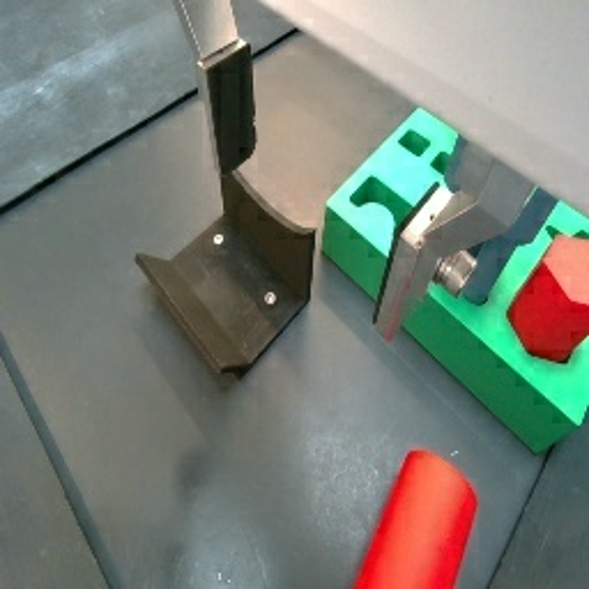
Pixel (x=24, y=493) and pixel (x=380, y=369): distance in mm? Roughly 276 millimetres
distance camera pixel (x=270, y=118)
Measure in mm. Roughly 470 millimetres
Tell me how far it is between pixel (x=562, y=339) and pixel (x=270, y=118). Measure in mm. Roughly 366 millimetres
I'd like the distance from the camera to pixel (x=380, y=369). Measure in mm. Roughly 315 millimetres
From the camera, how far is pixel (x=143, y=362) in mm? Roughly 313 millimetres
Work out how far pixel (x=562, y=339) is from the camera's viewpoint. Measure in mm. Roughly 248 millimetres
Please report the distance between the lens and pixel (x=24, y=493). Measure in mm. Roughly 242 millimetres
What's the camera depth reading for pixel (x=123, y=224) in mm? Roughly 383 millimetres
